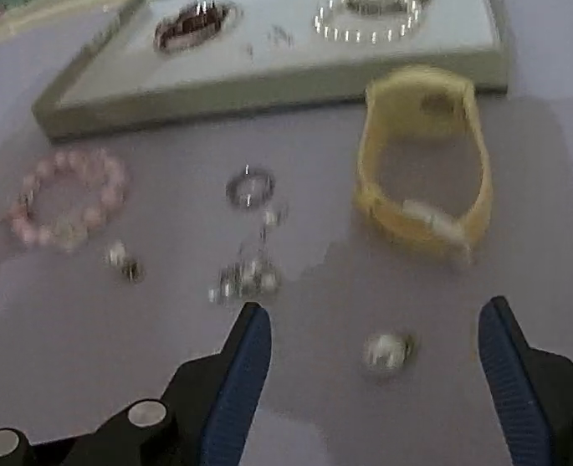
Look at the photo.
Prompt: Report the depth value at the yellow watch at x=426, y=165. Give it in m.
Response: 0.214

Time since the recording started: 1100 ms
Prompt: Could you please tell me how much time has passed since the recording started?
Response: 1100 ms

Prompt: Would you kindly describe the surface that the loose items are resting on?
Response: They are resting on a plain, flat, greyish surface.

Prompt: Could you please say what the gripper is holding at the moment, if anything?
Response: Nothing; it is open

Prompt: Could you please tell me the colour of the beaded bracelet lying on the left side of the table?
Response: Pink

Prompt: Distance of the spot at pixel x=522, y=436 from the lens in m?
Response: 0.082

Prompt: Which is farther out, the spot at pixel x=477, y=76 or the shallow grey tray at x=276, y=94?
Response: shallow grey tray at x=276, y=94

